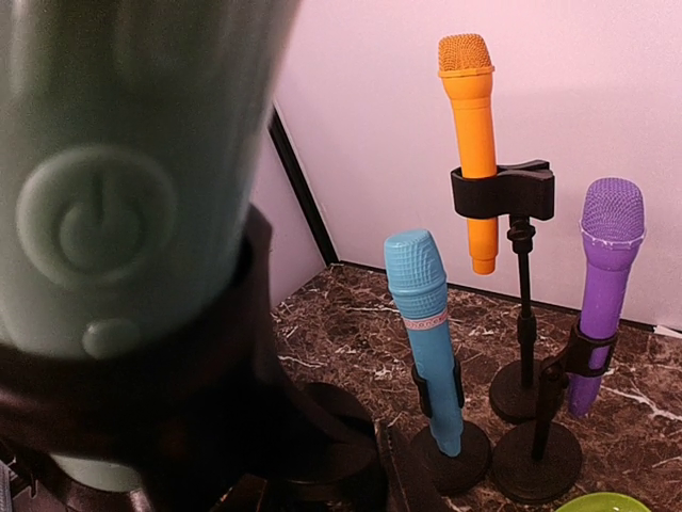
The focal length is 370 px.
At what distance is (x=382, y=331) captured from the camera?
68.4 centimetres

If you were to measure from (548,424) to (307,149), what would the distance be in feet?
2.541

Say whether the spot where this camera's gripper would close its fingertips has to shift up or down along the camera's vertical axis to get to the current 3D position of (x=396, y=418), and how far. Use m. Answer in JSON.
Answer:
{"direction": "down", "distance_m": 0.185}

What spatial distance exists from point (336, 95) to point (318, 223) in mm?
391

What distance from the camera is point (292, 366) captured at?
27.00 inches

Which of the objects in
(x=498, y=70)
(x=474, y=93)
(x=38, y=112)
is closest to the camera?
(x=38, y=112)

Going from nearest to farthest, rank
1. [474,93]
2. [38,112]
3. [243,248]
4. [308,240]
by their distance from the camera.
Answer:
[38,112]
[243,248]
[474,93]
[308,240]

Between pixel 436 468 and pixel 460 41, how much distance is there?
454mm

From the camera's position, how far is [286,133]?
900mm

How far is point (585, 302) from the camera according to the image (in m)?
0.231

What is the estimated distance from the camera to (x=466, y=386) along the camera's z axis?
49.5 cm

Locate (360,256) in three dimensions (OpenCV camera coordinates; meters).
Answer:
(0.077, 0.000, 0.954)

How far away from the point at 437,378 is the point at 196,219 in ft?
0.914

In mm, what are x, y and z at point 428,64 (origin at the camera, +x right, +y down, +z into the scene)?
(156, -306, 514)

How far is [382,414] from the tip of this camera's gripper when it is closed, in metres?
0.462

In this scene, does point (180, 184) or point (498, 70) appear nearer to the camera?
point (180, 184)

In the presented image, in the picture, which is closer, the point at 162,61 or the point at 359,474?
the point at 162,61

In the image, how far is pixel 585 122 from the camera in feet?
1.254

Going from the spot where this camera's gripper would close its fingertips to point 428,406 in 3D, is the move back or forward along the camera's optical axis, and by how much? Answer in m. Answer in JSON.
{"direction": "forward", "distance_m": 0.200}

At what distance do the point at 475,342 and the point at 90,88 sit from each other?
615 mm

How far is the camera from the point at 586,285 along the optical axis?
224 mm

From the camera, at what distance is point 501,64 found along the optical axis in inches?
16.90

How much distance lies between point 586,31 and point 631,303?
1.351 feet

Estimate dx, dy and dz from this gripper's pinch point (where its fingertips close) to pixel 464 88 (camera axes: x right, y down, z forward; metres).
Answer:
(0.107, -0.188, 0.166)

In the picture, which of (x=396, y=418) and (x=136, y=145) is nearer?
(x=136, y=145)

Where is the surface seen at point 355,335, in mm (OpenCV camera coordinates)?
(47, 154, 701)

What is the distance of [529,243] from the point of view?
0.315 meters
